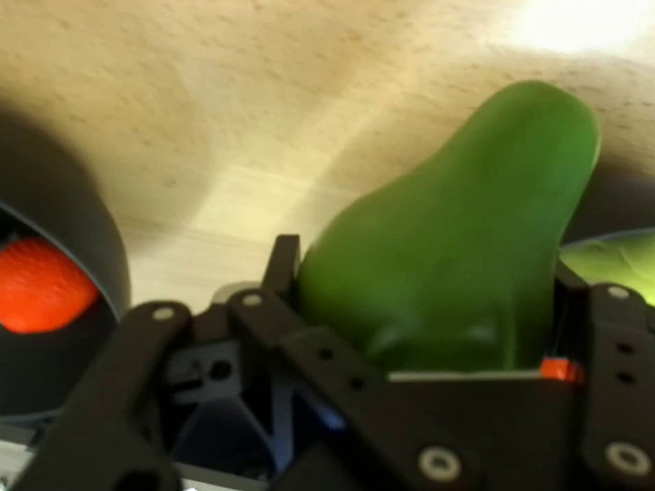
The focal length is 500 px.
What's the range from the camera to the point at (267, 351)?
about 9.8 centimeters
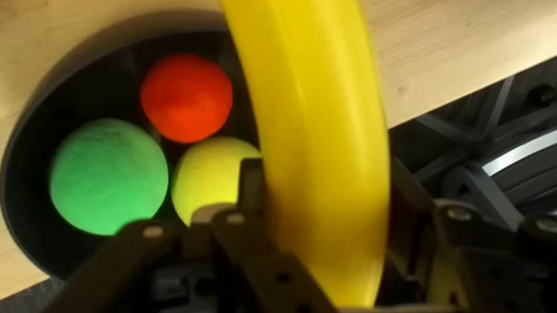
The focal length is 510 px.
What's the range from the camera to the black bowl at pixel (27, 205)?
about 24.1 centimeters
